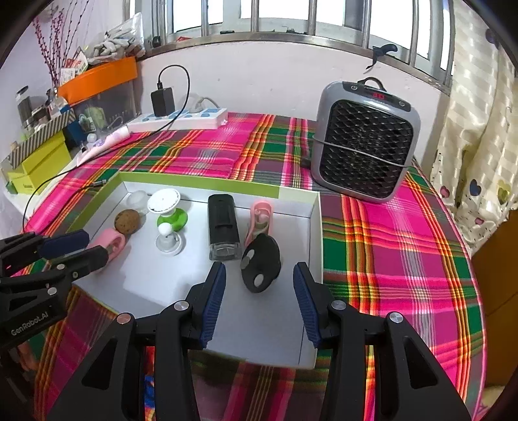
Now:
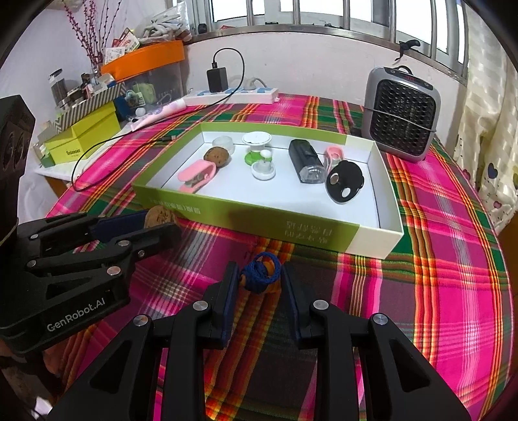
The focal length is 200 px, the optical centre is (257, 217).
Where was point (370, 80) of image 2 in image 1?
[323, 101]
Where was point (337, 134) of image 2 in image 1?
[269, 185]
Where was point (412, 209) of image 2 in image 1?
[362, 287]
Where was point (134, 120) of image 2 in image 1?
[83, 149]
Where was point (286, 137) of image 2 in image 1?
[205, 190]
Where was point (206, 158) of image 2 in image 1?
[115, 225]
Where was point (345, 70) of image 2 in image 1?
[307, 82]
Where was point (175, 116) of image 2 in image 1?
[118, 147]
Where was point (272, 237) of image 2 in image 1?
hidden
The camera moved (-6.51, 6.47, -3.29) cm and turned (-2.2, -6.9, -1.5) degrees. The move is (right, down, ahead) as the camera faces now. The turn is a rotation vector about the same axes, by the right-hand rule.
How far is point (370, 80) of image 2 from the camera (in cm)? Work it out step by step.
Match in image 1: (323, 101)
Lens distortion: too large to triangulate
Depth by eye ≈ 19.5 cm
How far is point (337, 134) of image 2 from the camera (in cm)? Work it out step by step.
Match in image 1: (269, 185)
Lens distortion: too large to triangulate
Depth by eye ≈ 21.1 cm
